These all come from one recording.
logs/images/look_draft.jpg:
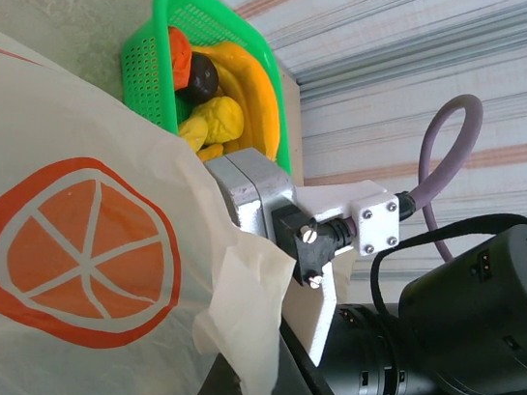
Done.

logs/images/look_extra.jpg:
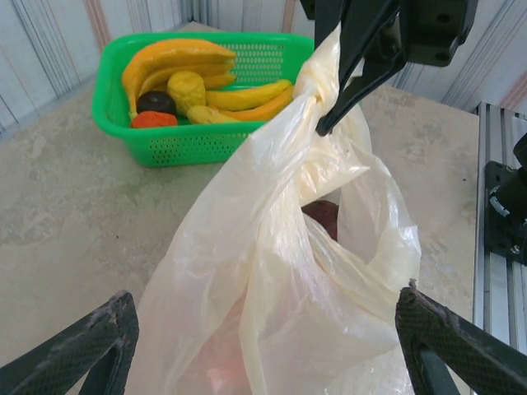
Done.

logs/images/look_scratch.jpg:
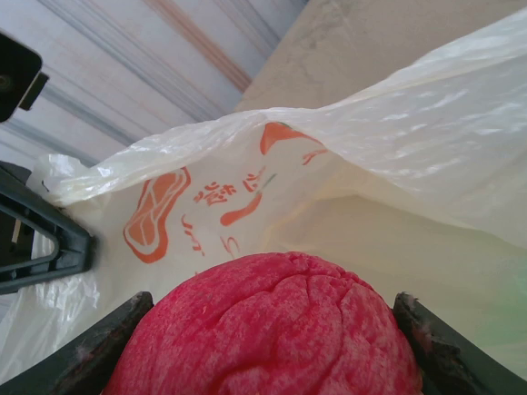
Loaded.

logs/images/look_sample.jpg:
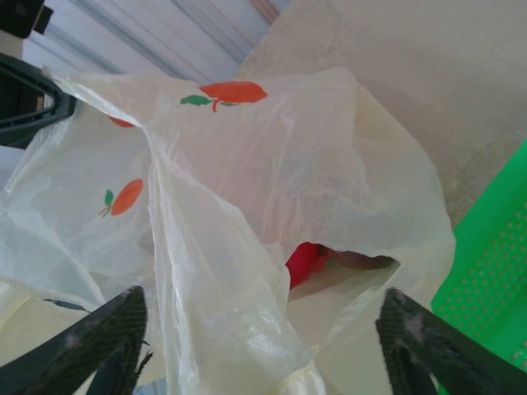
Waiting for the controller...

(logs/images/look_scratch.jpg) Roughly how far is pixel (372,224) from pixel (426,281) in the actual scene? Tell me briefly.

The 3D distance between pixel (372,224) and pixel (426,281) comes to 85 millimeters.

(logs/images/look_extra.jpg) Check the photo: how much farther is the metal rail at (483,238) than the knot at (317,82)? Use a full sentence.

Behind the knot at (317,82), at a greater camera distance, sits the metal rail at (483,238), by 303 millimeters.

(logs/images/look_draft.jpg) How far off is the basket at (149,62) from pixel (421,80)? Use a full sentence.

A straight line from pixel (421,80) to the basket at (149,62) would be 667 millimeters long.

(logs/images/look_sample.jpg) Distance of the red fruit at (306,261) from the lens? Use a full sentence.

The red fruit at (306,261) has a depth from the camera of 304 millimeters.

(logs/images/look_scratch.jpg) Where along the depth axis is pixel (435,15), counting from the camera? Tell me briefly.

Along the camera's viewing axis, pixel (435,15) is 466 millimeters out.

